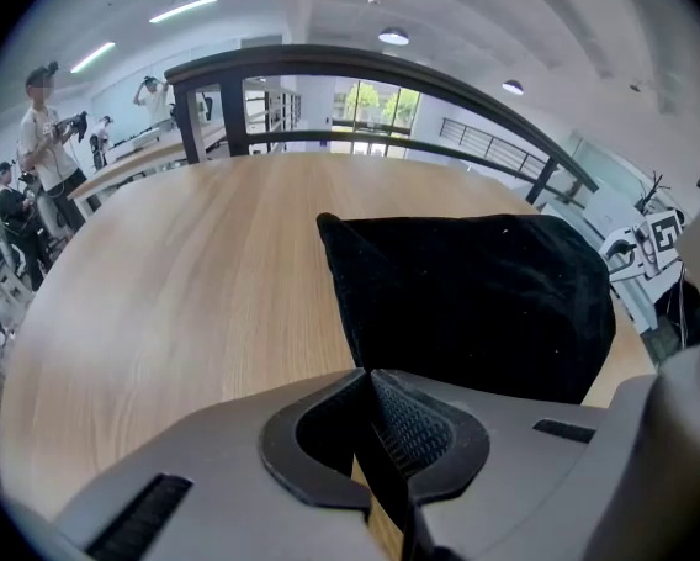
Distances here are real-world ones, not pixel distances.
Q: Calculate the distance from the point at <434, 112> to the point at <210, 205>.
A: about 6.891 meters
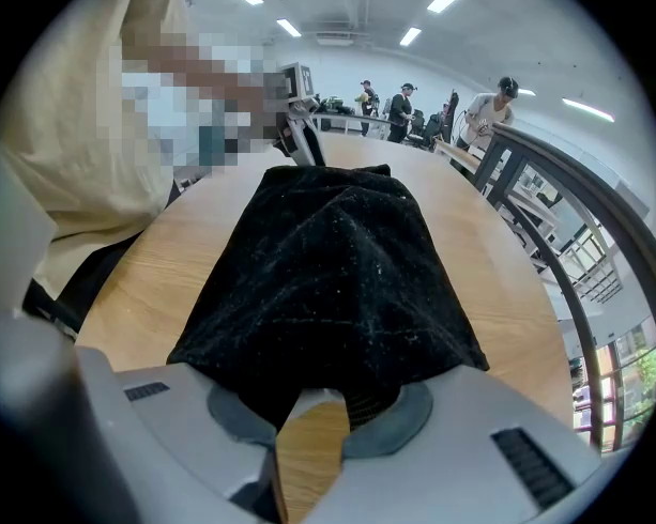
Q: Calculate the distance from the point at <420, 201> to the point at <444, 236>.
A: about 0.100 meters
